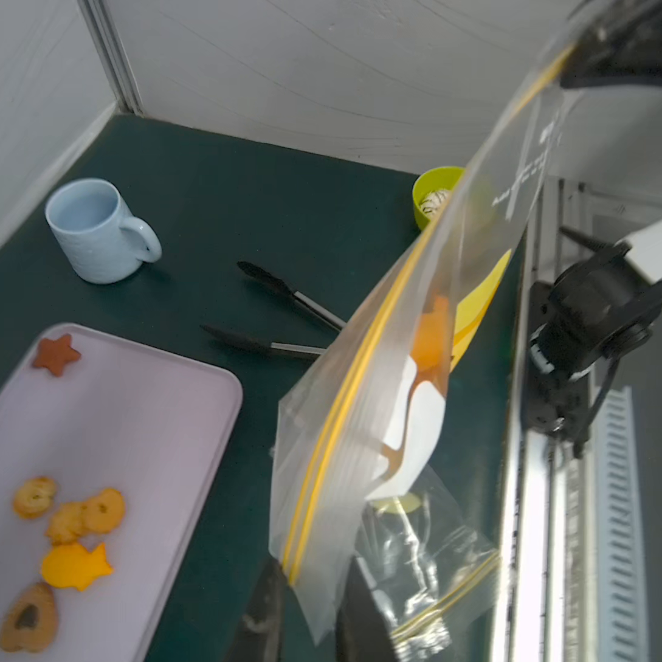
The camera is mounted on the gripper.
Vertical direction of the mug from the brown star in the frame: up
The vertical direction in the picture that takes the pale purple tray at column 127, row 424 to the mug is up.
To be in the horizontal centre of the wrist-camera image, the mug would need to be nudged to the right.
